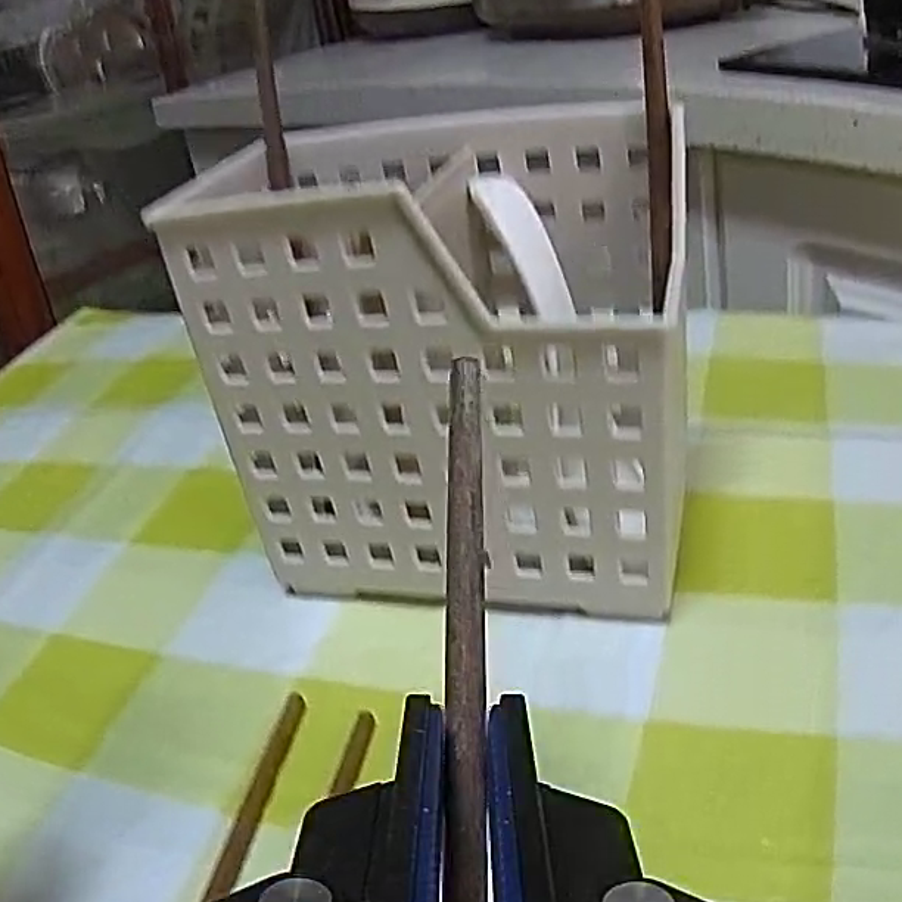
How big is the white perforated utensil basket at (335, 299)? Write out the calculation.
True size: about 16.1 cm
Opposite edges: (412, 122), (427, 598)
Size in pixels = sqrt((427 - 412)^2 + (598 - 122)^2) = 476 px
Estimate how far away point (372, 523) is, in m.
0.29
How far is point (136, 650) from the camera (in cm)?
31.6
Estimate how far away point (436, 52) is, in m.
0.91
